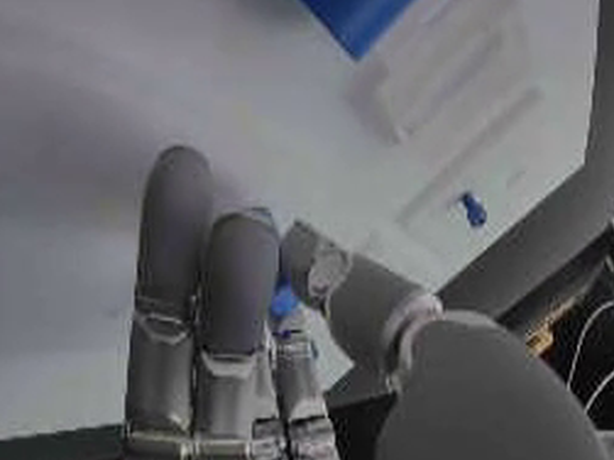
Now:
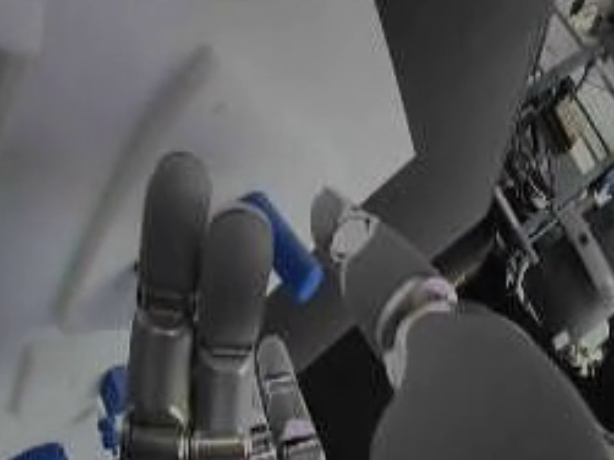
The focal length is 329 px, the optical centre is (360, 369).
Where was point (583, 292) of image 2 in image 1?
out of view
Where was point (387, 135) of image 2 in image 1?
[574, 152]
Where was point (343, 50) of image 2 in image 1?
[573, 101]
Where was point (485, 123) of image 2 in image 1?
out of view
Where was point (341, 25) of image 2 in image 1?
[576, 89]
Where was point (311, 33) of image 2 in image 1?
[566, 92]
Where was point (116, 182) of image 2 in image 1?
[479, 144]
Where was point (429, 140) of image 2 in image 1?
[589, 158]
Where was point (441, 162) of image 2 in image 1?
[591, 176]
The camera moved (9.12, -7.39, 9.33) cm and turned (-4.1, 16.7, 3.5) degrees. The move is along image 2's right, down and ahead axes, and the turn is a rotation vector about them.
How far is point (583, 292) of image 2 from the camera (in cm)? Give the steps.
In image 1: out of view, so can't triangulate
Estimated depth ≈ 105.3 cm
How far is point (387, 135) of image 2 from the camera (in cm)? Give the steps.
In image 1: (574, 152)
Lens distortion: too large to triangulate
Estimated depth ≈ 17.2 cm
